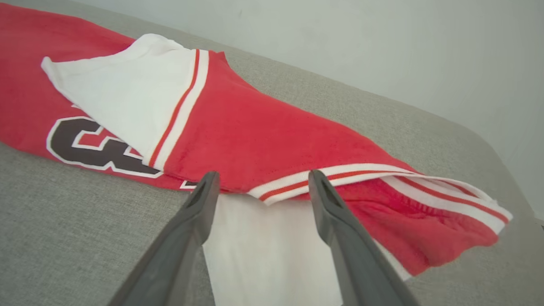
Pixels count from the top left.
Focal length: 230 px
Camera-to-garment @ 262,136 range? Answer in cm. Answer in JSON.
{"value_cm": 18}
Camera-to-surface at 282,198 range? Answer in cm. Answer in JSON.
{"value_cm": 15}
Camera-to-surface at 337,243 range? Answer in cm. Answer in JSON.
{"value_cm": 7}
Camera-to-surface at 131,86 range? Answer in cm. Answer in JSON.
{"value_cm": 20}
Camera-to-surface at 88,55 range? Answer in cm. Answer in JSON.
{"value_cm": 21}
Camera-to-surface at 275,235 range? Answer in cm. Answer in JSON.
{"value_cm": 16}
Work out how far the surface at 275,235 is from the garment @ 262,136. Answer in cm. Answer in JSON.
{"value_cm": 8}
